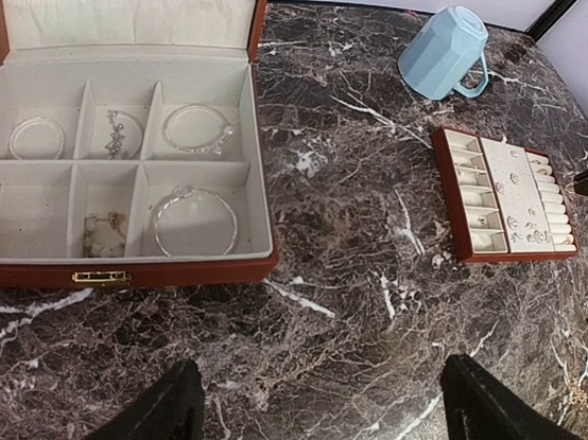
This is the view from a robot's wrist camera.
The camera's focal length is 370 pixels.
which direction does the wooden box at (127, 31) need to be dragged to reach the cream-lined tray at (507, 209), right or left?
right
The wooden box at (127, 31): which way does the light-blue mug have to move to get there, right or left?
left
If the light-blue mug were pushed to the wooden box at (127, 31), would it move closer to the viewer or farther from the viewer?
closer
The light-blue mug stays where it is. Does the cream-lined tray at (507, 209) need to move up or down in the image to get there?
up
Versus the wooden box at (127, 31), is the cream-lined tray at (507, 209) closer or farther in camera depth?
farther
